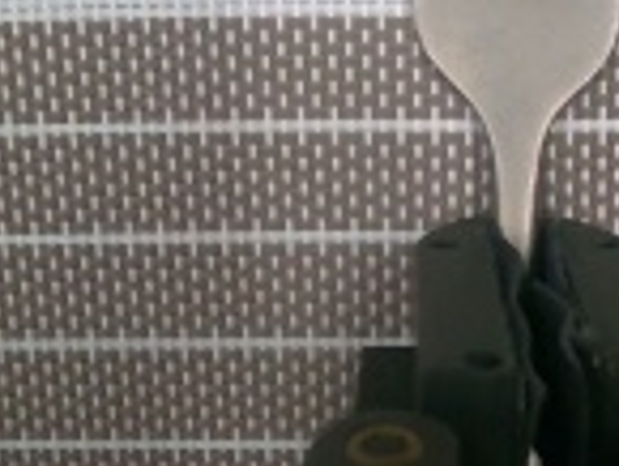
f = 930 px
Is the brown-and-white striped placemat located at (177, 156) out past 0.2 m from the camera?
No.

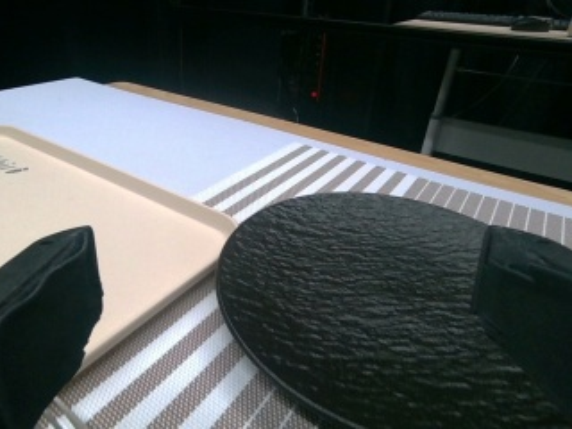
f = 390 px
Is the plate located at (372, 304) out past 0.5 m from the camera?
No.

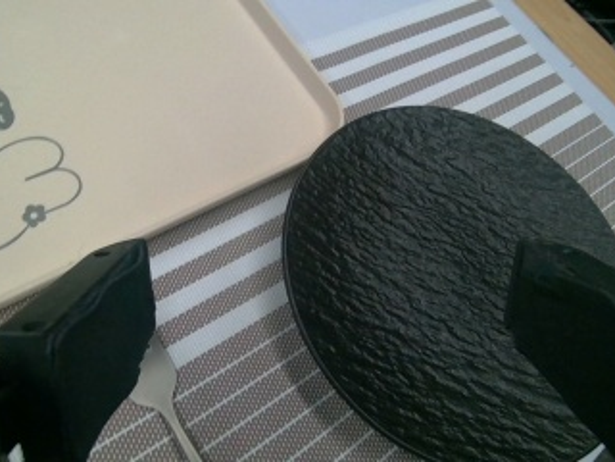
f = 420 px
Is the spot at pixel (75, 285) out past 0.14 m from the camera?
No.

